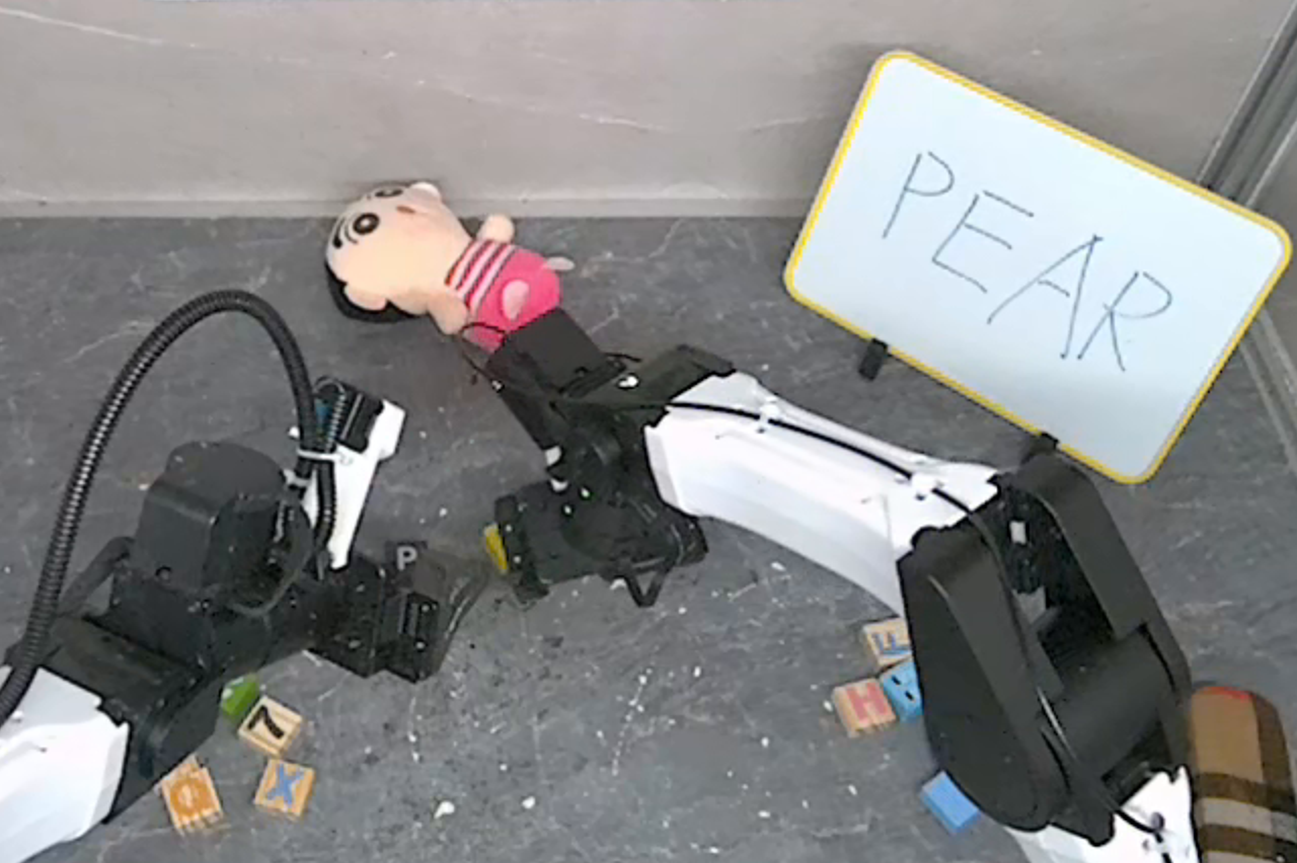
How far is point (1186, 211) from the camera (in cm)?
96.9
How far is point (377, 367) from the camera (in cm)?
112.8
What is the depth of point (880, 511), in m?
0.62
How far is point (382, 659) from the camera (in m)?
0.77
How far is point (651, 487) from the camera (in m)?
0.76
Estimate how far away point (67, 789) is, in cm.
58.7
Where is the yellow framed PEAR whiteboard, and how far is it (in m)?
(1105, 304), 1.019 m
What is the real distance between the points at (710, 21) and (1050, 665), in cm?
64.7
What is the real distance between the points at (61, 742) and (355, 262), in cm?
58.1
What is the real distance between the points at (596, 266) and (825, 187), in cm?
19.4
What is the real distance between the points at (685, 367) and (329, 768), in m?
0.36
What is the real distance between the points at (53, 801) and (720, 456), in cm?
33.6
